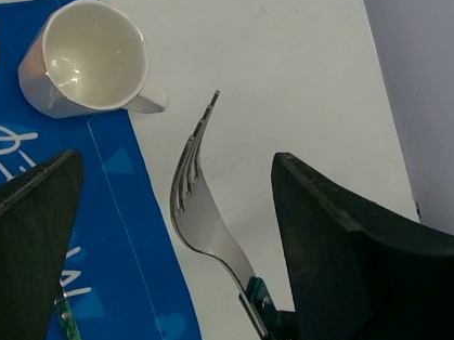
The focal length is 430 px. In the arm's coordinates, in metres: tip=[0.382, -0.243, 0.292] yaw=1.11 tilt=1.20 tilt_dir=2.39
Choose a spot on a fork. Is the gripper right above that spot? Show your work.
Fork: pixel (200, 229)
Going straight down, the gripper lands at: (176, 160)
Error right in the picture ≈ 0.013 m
Error up in the picture ≈ -0.025 m
Picture right, in the arm's axes = (cos(yaw), sin(yaw)) = (cos(1.11), sin(1.11)) = (0.445, 0.896)
Picture up, in the arm's axes = (-sin(yaw), cos(yaw)) = (-0.896, 0.445)
Move = error right × picture right + error up × picture up = 0.013 × (0.445, 0.896) + (-0.025) × (-0.896, 0.445) = (0.028, 0.001) m
New position = tip + move = (0.382, -0.243) + (0.028, 0.001) = (0.410, -0.242) m
Distance to move = √(0.028² + 0.001²) = 0.028 m
Lined up (within 0.02 m)? 0.028 ≥ 0.02, so no
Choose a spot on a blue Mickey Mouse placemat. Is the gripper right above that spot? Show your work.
Blue Mickey Mouse placemat: pixel (124, 283)
Going straight down, the gripper lands at: (176, 160)
Error right in the picture ≈ 0.117 m, after correcting for the viewing angle (in raw pixels, the point is left of the landing spot)
Error up in the picture ≈ -0.089 m
Picture right, in the arm's axes = (cos(yaw), sin(yaw)) = (cos(1.11), sin(1.11)) = (0.445, 0.896)
Picture up, in the arm's axes = (-sin(yaw), cos(yaw)) = (-0.896, 0.445)
Move = error right × picture right + error up × picture up = 0.117 × (0.445, 0.896) + (-0.089) × (-0.896, 0.445) = (0.132, 0.065) m
New position = tip + move = (0.382, -0.243) + (0.132, 0.065) = (0.514, -0.178) m
Distance to move = √(0.132² + 0.065²) = 0.147 m
Lined up (within 0.02 m)? 0.147 ≥ 0.02, so no
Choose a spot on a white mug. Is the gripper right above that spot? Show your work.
White mug: pixel (85, 66)
Going straight down, the gripper lands at: (176, 160)
Error right in the picture ≈ 0.053 m, after correcting for the viewing angle (in raw pixels, the point is left of the landing spot)
Error up in the picture ≈ 0.110 m
Picture right, in the arm's axes = (cos(yaw), sin(yaw)) = (cos(1.11), sin(1.11)) = (0.445, 0.896)
Picture up, in the arm's axes = (-sin(yaw), cos(yaw)) = (-0.896, 0.445)
Move = error right × picture right + error up × picture up = 0.053 × (0.445, 0.896) + 0.110 × (-0.896, 0.445) = (-0.075, 0.096) m
New position = tip + move = (0.382, -0.243) + (-0.075, 0.096) = (0.307, -0.147) m
Distance to move = √((-0.075)² + 0.096²) = 0.122 m
Lined up (within 0.02 m)? 0.122 ≥ 0.02, so no
